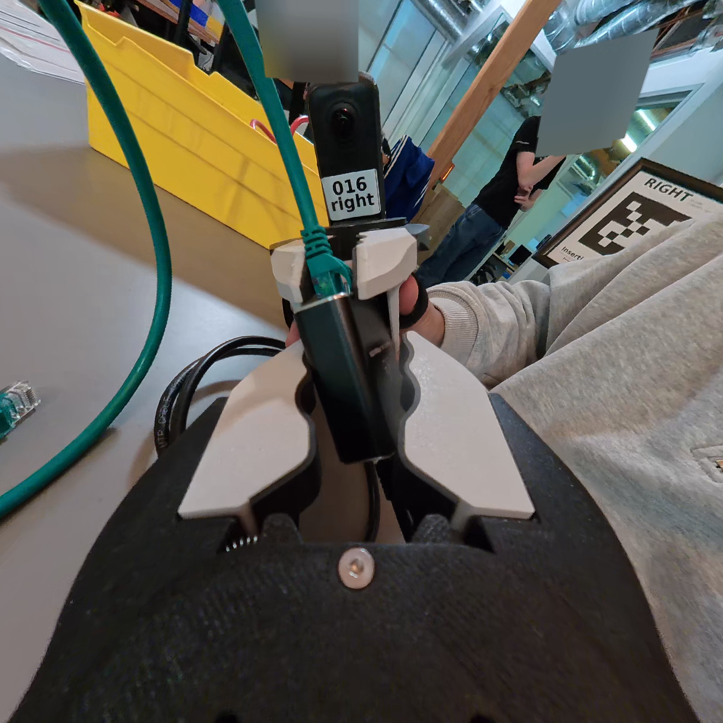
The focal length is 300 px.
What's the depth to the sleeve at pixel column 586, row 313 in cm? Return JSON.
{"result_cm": 29.5}

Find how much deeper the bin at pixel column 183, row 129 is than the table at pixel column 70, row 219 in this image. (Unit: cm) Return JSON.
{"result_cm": 6.7}

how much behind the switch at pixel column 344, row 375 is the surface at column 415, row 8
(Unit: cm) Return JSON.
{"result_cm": 464.8}

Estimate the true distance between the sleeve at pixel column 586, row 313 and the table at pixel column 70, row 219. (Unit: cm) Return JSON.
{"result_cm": 43.7}

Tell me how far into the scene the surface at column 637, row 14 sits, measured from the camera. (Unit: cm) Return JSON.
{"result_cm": 230.6}

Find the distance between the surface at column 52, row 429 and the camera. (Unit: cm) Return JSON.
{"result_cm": 12.8}

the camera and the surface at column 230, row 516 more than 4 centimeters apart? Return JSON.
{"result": true}

